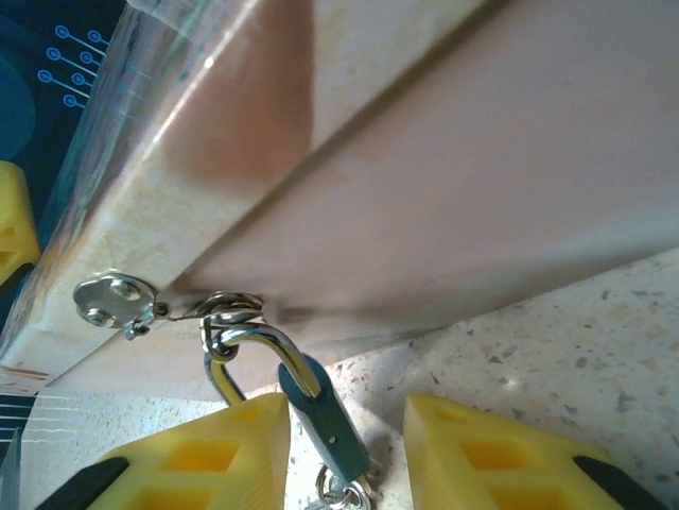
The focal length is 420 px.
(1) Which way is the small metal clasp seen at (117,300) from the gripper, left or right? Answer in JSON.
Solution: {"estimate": "left"}
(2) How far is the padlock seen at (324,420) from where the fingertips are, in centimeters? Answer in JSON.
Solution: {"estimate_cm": 0.9}
